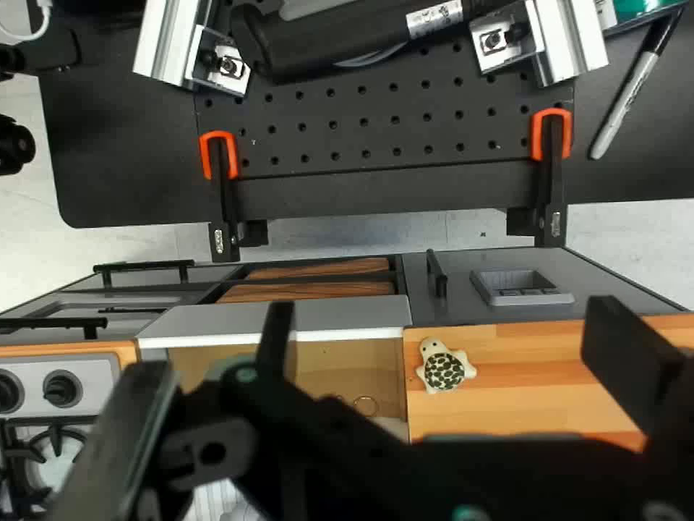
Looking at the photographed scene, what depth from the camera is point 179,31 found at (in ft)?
1.33

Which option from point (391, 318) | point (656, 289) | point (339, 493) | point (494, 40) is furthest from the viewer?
point (656, 289)

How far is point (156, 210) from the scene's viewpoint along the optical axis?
49.1 centimetres

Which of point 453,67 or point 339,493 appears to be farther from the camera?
point 453,67

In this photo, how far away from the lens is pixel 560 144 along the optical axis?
42.1 centimetres

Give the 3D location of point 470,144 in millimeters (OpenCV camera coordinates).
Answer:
(103, -97, 440)

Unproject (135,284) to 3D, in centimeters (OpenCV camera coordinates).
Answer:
(-44.5, 5.0, 112.4)

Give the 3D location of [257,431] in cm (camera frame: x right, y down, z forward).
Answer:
(-1.7, 3.3, 10.1)

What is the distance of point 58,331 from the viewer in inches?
30.19

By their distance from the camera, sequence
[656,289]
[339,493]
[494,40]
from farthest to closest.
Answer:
[656,289], [494,40], [339,493]

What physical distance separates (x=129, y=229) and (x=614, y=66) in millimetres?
1123

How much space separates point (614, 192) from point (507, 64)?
14.3 centimetres

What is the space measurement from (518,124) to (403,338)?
299 mm

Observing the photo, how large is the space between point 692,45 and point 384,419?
0.55 meters

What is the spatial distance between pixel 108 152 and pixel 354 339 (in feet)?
1.16

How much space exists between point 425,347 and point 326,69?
1.087 feet

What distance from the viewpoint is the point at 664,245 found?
1.17m

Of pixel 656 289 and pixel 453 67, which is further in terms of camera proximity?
pixel 656 289

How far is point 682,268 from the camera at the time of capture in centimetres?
117.3

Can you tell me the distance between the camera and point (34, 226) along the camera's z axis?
4.278 feet

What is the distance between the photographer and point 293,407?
0.10m

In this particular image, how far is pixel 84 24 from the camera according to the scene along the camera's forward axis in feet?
1.51

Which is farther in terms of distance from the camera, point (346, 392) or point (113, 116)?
point (346, 392)
